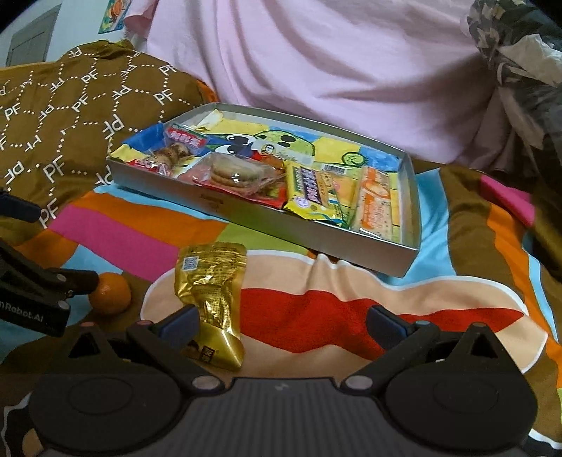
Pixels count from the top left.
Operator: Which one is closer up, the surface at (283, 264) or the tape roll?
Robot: No tape roll in view, so I can't say.
Operator: What's the distance to the striped blanket at (351, 305) from the camera position in m?
Robot: I'd estimate 0.193 meters.
Operator: Which of the surface at (245, 111) and the shallow grey box at (315, 236) is at the front, depth-wise?
Robot: The shallow grey box at (315, 236) is nearer.
Operator: Where in the image do you see a pink cloth, and how far from the camera (in m)?
Robot: (334, 70), 0.393 meters
